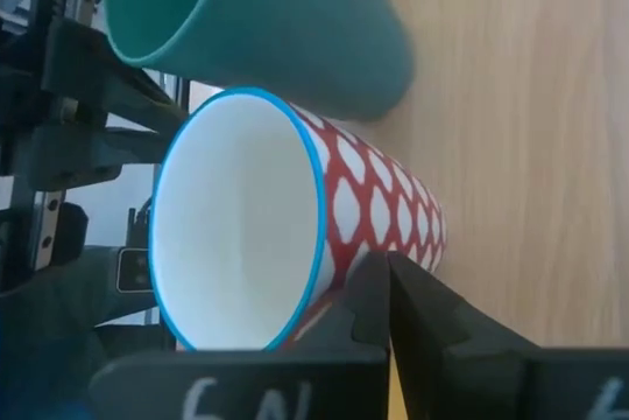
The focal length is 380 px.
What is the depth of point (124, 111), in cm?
16.1
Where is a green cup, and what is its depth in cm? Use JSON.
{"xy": [320, 50], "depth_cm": 14.3}
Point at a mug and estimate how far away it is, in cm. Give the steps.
Position in the image: (256, 152)
Edges: (150, 270), (382, 153)
Apparent span = sqrt((382 - 150)^2 + (270 - 153)^2) = 260 px
True span: about 9.3 cm
Depth = focal length * true span / apparent span = 380 * 9.3 / 260 = 13.6 cm
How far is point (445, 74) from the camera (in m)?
0.19
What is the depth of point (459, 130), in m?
0.18
